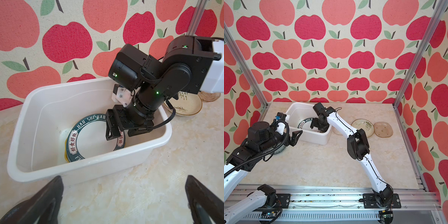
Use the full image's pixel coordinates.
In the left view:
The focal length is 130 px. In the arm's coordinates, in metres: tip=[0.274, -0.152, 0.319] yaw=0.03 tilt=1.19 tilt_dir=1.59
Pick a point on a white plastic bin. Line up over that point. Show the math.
White plastic bin: at (83, 166)
Spot straight below the gripper: (121, 214)
Gap right in the image ~ -0.069 m
Gap up in the image ~ 0.054 m
Image right, in the arm's axes = (cos(yaw), sin(yaw)) = (cos(0.03), sin(0.03)) = (1.000, 0.030)
Image up, in the arm's axes = (-sin(yaw), cos(yaw)) = (-0.030, 1.000)
Move = gap right * image right + gap up * image up = -0.069 * (1.000, 0.030) + 0.054 * (-0.030, 1.000) = (-0.071, 0.052) m
Goal = tip + move = (0.274, -0.152) + (-0.071, 0.052) = (0.203, -0.100) m
Distance to move = sqrt((-0.071)**2 + 0.052**2) = 0.088 m
Already lined up (within 0.02 m)? 0.088 >= 0.02, so no
